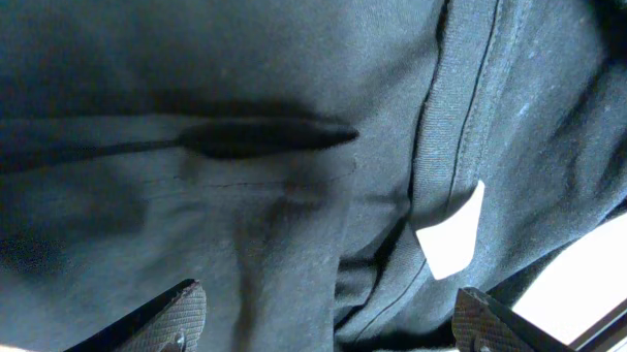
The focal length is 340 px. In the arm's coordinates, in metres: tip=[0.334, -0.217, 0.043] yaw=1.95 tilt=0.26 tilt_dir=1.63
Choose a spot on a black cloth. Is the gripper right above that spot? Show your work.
Black cloth: at (246, 132)
Spot straight below the gripper: (307, 227)
Error right in the image ≈ -0.018 m
Error up in the image ≈ 0.033 m
Image right, in the arm's axes = (cos(yaw), sin(yaw)) = (cos(1.95), sin(1.95)) = (-0.370, 0.929)
Image up, in the arm's axes = (-sin(yaw), cos(yaw)) = (-0.929, -0.370)
Move = error right * image right + error up * image up = -0.018 * (-0.370, 0.929) + 0.033 * (-0.929, -0.370) = (-0.024, -0.029) m
Goal = tip + move = (0.334, -0.217) + (-0.024, -0.029) = (0.310, -0.246) m
Length of the move = sqrt((-0.024)^2 + (-0.029)^2) = 0.038 m
Lined up (within 0.02 m)? 0.038 >= 0.02, so no
